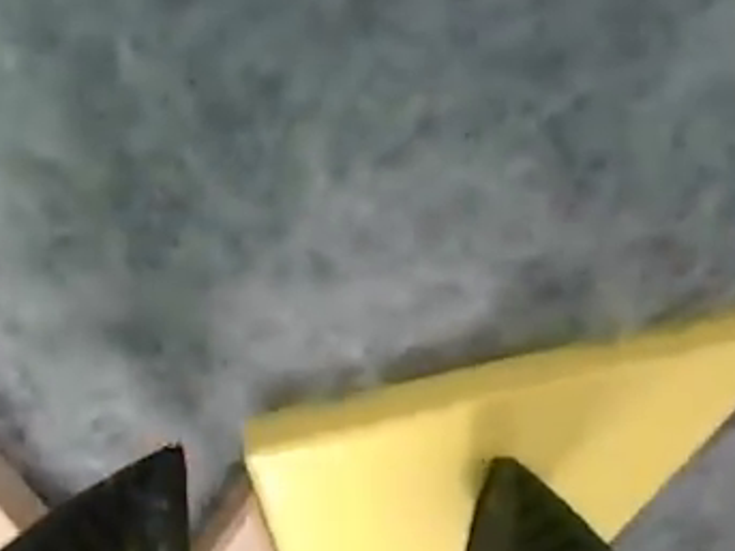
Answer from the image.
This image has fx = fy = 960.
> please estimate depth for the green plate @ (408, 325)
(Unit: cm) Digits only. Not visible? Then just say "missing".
missing
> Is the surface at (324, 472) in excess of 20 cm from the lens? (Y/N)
N
